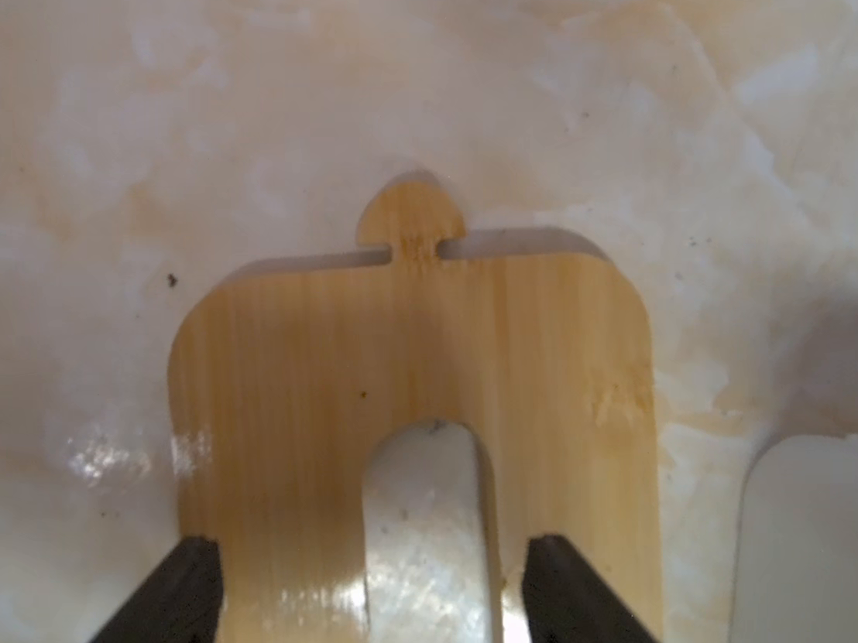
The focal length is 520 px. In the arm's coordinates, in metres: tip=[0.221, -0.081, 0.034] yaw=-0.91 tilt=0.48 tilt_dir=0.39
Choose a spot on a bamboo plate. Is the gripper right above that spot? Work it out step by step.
Bamboo plate: at (506, 345)
Spot straight below the gripper: (355, 514)
Error right in the picture ≈ 0.034 m
Error up in the picture ≈ 0.036 m
Picture right, in the arm's axes = (cos(yaw), sin(yaw)) = (cos(-0.91), sin(-0.91)) = (0.614, -0.790)
Picture up, in the arm's axes = (-sin(yaw), cos(yaw)) = (0.790, 0.614)
Move = error right × picture right + error up × picture up = 0.034 × (0.614, -0.790) + 0.036 × (0.790, 0.614) = (0.049, -0.005) m
Goal = tip + move = (0.221, -0.081) + (0.049, -0.005) = (0.270, -0.086) m
Distance to move = √(0.049² + (-0.005)²) = 0.049 m
Lined up (within 0.02 m)? 0.049 ≥ 0.02, so no
